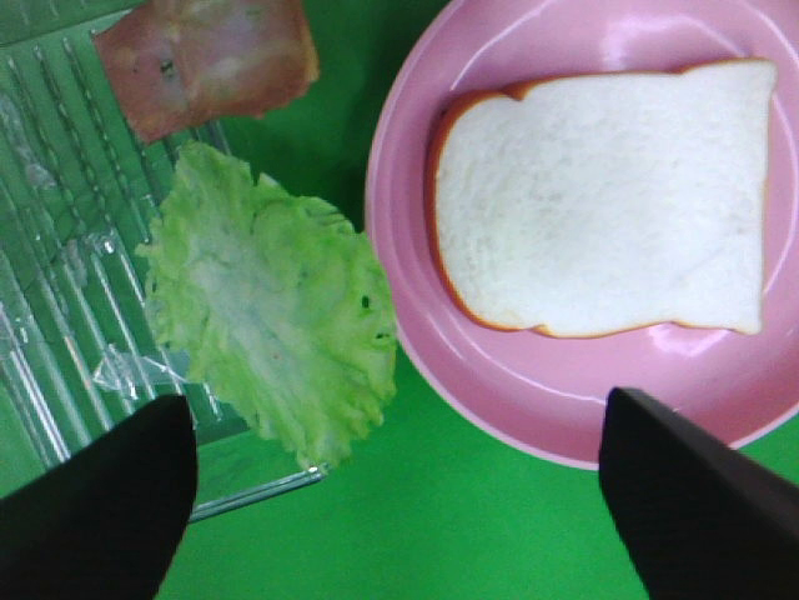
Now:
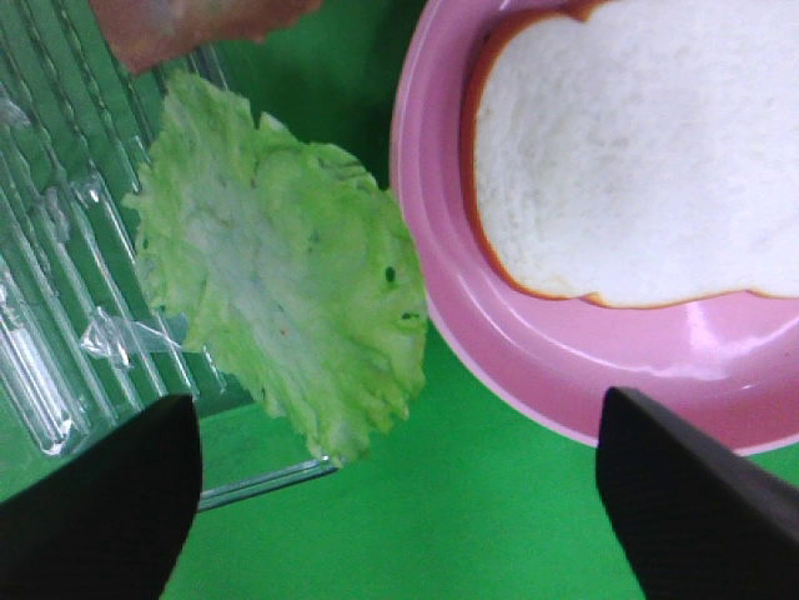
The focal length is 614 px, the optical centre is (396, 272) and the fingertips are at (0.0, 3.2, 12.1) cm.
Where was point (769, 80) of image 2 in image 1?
[674, 146]
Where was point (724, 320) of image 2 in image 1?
[654, 349]
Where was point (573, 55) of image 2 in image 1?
[513, 127]
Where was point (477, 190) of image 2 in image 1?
[439, 238]
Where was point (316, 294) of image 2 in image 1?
[304, 321]
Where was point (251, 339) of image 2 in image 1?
[247, 366]
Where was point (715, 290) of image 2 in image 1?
[645, 321]
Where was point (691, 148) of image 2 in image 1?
[614, 201]
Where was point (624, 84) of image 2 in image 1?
[556, 150]
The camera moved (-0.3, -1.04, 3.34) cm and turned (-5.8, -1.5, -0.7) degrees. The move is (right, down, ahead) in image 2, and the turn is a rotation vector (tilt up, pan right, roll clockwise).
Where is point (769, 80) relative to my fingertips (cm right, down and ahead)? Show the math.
In image 1: (674, 146)
Lens distortion: small
Corrected for the turn = (674, 146) rotated by (5.8, 1.5, 0.7) degrees = (703, 81)
Shift in x = 703 - 769 = -66 px
Pixels from centre = 703 - 396 = 307 px
Depth = (focal length * move right - pixels from centre * move ahead) / shift = (614 * (-0.3) - 307 * 3.34) / (-66) = (-184.2 - 1025.38) / (-66) = -1209.58 / (-66) = 18.3 cm
Right of the camera: about 11.0 cm
Down from the camera: about -5.6 cm
From the fingertips = (right, down, depth) - fingertips = (11.0, -5.6, 18.3) - (0.0, 3.2, 12.1) = (11.0, -8.8, 6.2) cm
Would closing now pinch that exact spot? no
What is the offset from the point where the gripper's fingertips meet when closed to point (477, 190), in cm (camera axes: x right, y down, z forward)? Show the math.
In image 1: (439, 238)
Lens distortion: small
Corrected for the turn = (439, 238) rotated by (5.8, 1.5, 0.7) degrees = (457, 176)
Shift in x = 457 - 477 = -20 px
Pixels from centre = 457 - 396 = 61 px
Depth = (focal length * move right - pixels from centre * move ahead) / shift = (614 * (-0.3) - 61 * 3.34) / (-20) = (-184.2 - 203.74) / (-20) = -387.94 / (-20) = 19.4 cm
Right of the camera = (x - centre x) * depth / focal length = (477 - 396) * 19.4 / 614 = 2.6 cm
Down from the camera = (y - centre y) * depth / focal length = (190 - 272) * 19.4 / 614 = -2.6 cm
From the fingertips = (right, down, depth) - fingertips = (2.6, -2.6, 19.4) - (0.0, 3.2, 12.1) = (2.6, -5.8, 7.3) cm
Would closing now pinch that exact spot? no
